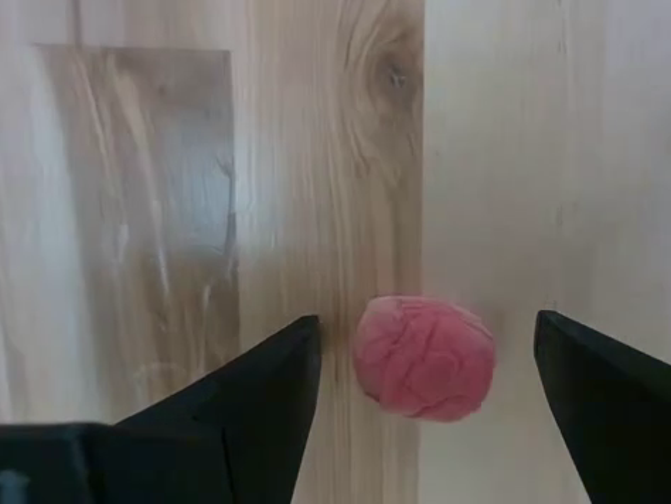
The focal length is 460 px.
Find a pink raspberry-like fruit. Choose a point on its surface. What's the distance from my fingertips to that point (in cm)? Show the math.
Where the fingertips would meet: at (426, 334), depth ~ 11.0 cm
Pink raspberry-like fruit: at (423, 360), depth ~ 9.4 cm
Ahead = object depth - fingertip depth = 9.4 - 11.0 = -1.6 cm
Right of the fingertips ~ -0.2 cm
Down from the fingertips ~ 0.3 cm
Total distance = sqrt(ahead**2 + right**2 + down**2) = sqrt((-1.6)**2 + (-0.2)**2 + 0.3**2) = 1.6 cm
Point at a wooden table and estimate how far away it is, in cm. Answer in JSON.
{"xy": [138, 208], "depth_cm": 10.5}
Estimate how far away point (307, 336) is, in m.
0.092
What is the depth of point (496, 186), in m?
0.112
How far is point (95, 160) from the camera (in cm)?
10.3
